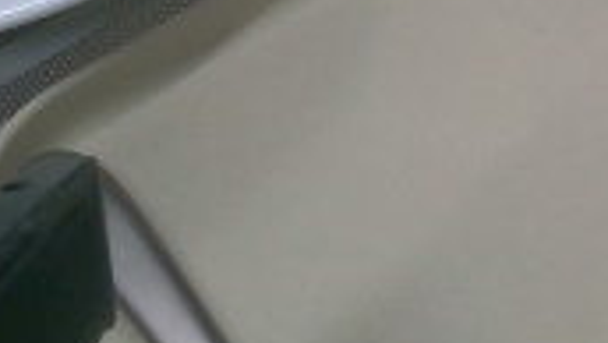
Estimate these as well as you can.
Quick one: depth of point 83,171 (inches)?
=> 3.5
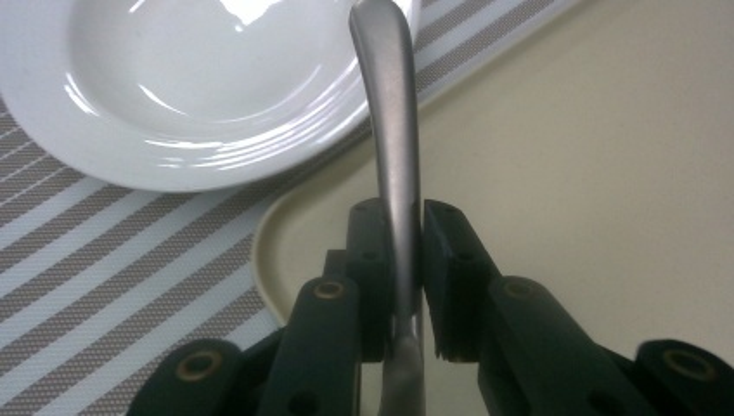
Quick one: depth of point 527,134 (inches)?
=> 7.9
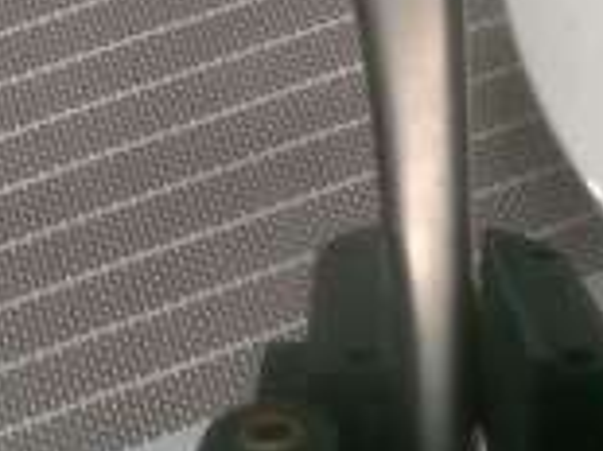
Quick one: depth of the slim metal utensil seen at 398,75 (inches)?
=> 3.9
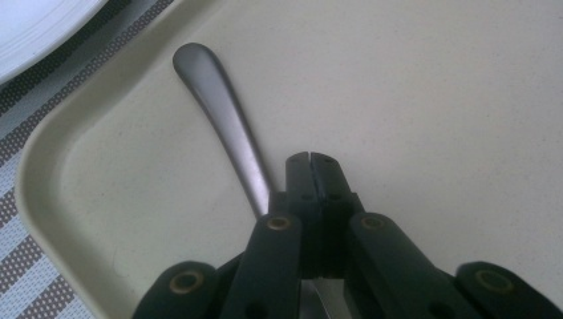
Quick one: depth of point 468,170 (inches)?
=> 4.5
